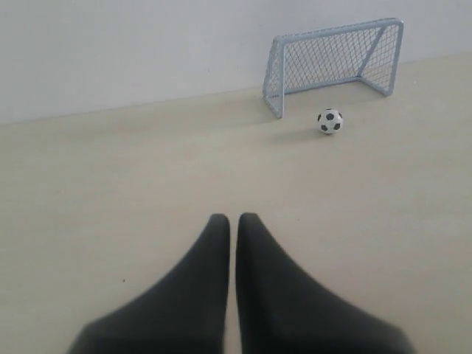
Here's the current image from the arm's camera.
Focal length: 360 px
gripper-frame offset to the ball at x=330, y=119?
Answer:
0.135 m right, 0.057 m down, 0.410 m forward
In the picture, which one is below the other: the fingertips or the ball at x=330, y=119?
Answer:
the fingertips
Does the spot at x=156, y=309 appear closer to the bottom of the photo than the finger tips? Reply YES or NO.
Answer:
YES
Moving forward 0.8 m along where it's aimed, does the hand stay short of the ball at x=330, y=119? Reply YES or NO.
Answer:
NO
